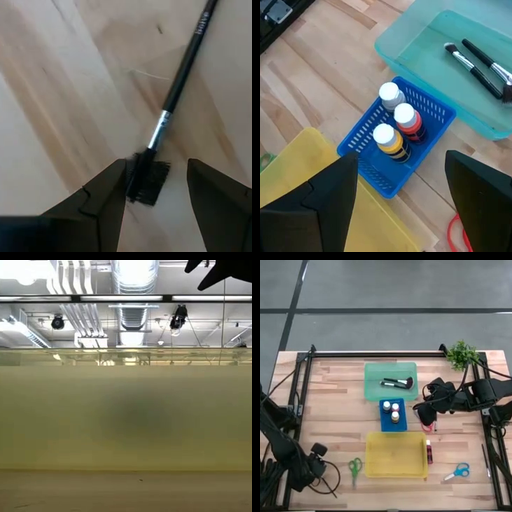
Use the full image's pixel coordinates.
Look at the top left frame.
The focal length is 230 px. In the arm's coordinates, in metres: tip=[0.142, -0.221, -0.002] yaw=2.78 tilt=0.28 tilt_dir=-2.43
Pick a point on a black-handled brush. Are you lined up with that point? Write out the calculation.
Black-handled brush: at (181, 77)
Where the gripper would land: (154, 162)
Error right in the image ≈ 0.015 m
Error up in the image ≈ 0.045 m
Image right, in the arm's axes = (cos(yaw), sin(yaw)) = (cos(2.78), sin(2.78)) = (-0.935, 0.354)
Image up, in the arm's axes = (-sin(yaw), cos(yaw)) = (-0.354, -0.935)
Move = error right × image right + error up × image up = 0.015 × (-0.935, 0.354) + 0.045 × (-0.354, -0.935) = (-0.030, -0.037) m
New position = tip + move = (0.142, -0.221) + (-0.030, -0.037) = (0.112, -0.258) m
Distance to move = √((-0.030)² + (-0.037)²) = 0.048 m
Lined up (within 0.02 m)? 0.048 ≥ 0.02, so no
